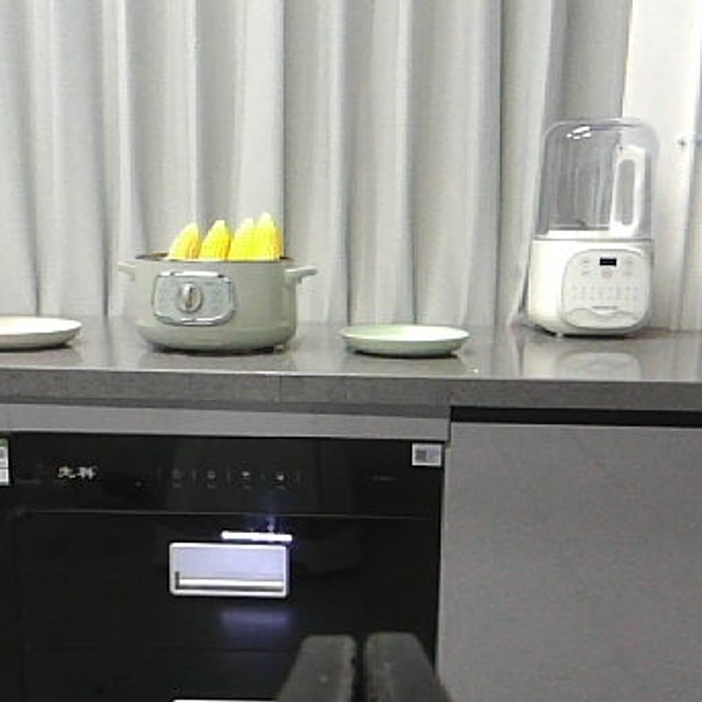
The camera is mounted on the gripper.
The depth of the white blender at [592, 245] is 171.4 centimeters.
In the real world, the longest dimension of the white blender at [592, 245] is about 37.5 centimeters.
